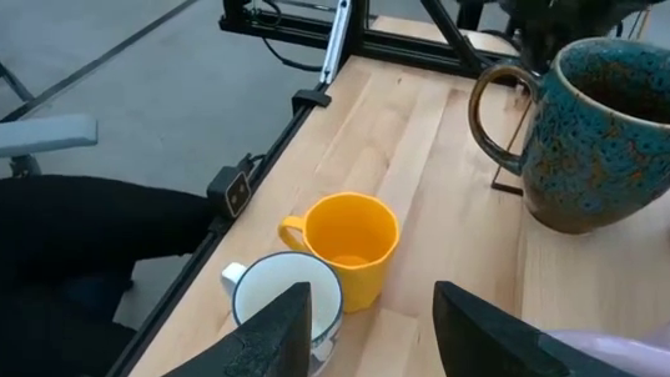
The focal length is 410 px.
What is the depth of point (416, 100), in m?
0.671
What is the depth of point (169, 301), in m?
0.427
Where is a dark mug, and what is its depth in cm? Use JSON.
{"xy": [639, 106], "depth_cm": 27.9}
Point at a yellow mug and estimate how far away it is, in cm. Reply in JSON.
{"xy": [348, 229], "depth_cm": 41.8}
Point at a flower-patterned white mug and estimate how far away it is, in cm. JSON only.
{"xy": [255, 282], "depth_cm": 32.5}
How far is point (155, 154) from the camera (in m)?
1.833
